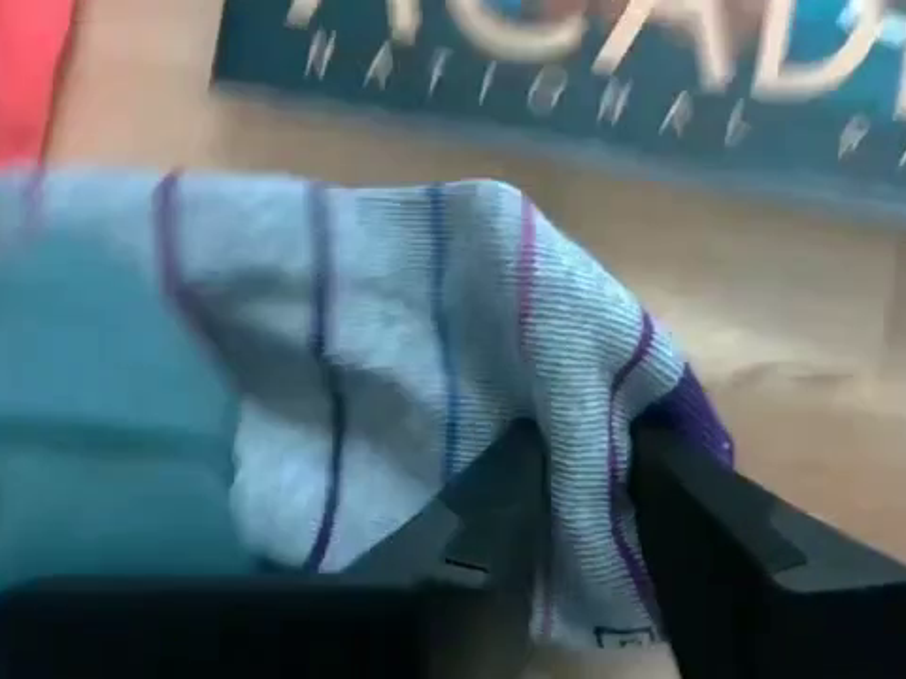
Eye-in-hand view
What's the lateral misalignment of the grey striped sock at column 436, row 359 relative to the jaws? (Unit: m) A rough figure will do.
Left: 0.03 metres
